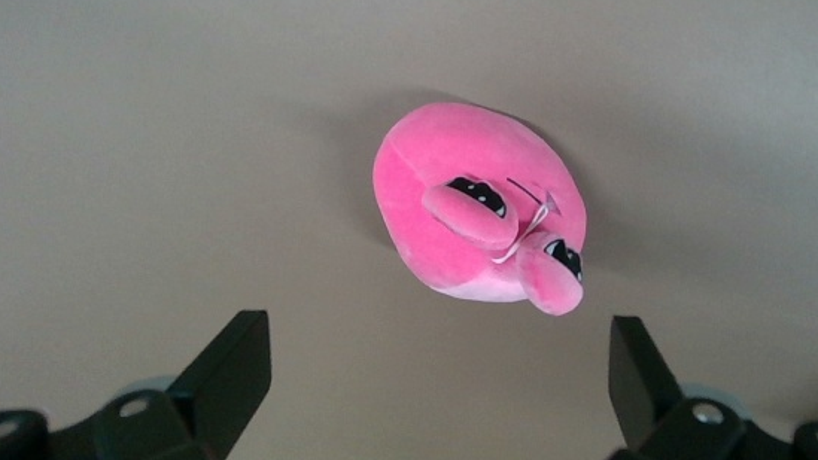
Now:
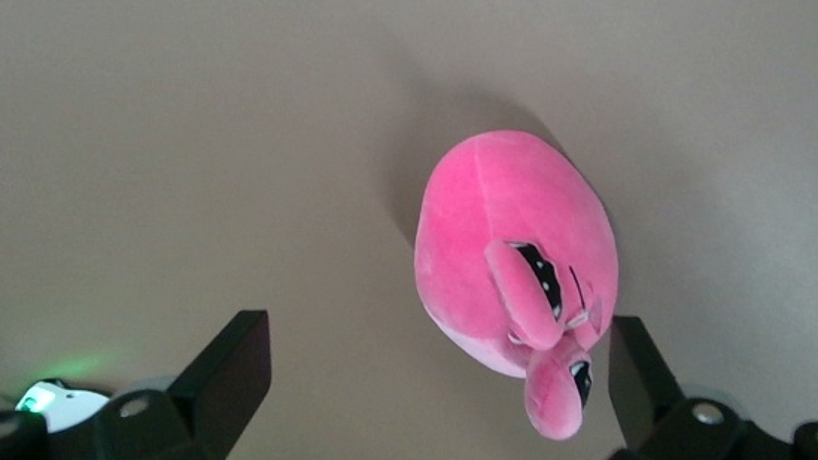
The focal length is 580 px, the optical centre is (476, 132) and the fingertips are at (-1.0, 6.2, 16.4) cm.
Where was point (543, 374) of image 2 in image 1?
[526, 267]
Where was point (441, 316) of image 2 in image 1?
[441, 282]
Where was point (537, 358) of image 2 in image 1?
[518, 260]
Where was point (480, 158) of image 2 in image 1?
[396, 143]
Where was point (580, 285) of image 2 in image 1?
[525, 187]
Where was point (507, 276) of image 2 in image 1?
[440, 206]
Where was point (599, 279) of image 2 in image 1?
[542, 175]
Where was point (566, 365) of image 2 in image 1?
[540, 249]
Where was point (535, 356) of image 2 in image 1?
[516, 260]
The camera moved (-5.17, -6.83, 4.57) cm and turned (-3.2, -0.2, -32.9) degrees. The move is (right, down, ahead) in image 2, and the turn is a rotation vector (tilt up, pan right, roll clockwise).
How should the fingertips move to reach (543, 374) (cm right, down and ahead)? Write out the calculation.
Same point in image 1: (526, 267)
Lens distortion: small
With the camera's turn undone = (526, 267) rotated by (3.2, 0.2, 32.9) degrees = (456, 241)
Disparity in y = 241 - 374 = -133 px
Pixels from centre = 241 - 132 = 109 px
Depth = (focal length * move down - pixels from centre * move ahead) / disparity = (580 * (-6.83) - 109 * 4.57) / (-133) = (-3961.4 - 498.13) / (-133) = -4459.53 / (-133) = 33.5 cm
Right of the camera = (x - centre x) * depth / focal length = (543 - 476) * 33.5 / 580 = 3.9 cm
Down from the camera = (y - centre y) * depth / focal length = (374 - 132) * 33.5 / 580 = 14.0 cm
From the fingertips = (right, down, depth) - fingertips = (3.9, 14.0, 33.5) - (-1.0, 6.2, 16.4) = (4.9, 7.8, 17.1) cm
If I closed now, would that point be between the fingertips? no
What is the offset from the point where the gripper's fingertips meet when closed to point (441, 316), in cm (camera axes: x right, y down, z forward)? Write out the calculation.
Same point in image 1: (441, 282)
Lens distortion: small
With the camera's turn undone = (441, 282) rotated by (3.2, 0.2, 32.9) degrees = (377, 208)
Disparity in y = 208 - 316 = -108 px
Pixels from centre = 208 - 132 = 76 px
Depth = (focal length * move down - pixels from centre * move ahead) / disparity = (580 * (-6.83) - 76 * 4.57) / (-108) = (-3961.4 - 347.32) / (-108) = -4308.72 / (-108) = 39.9 cm
Right of the camera = (x - centre x) * depth / focal length = (441 - 476) * 39.9 / 580 = -2.4 cm
Down from the camera = (y - centre y) * depth / focal length = (316 - 132) * 39.9 / 580 = 12.7 cm
From the fingertips = (right, down, depth) - fingertips = (-2.4, 12.7, 39.9) - (-1.0, 6.2, 16.4) = (-1.4, 6.5, 23.5) cm
If I closed now, would that point be between the fingertips? no
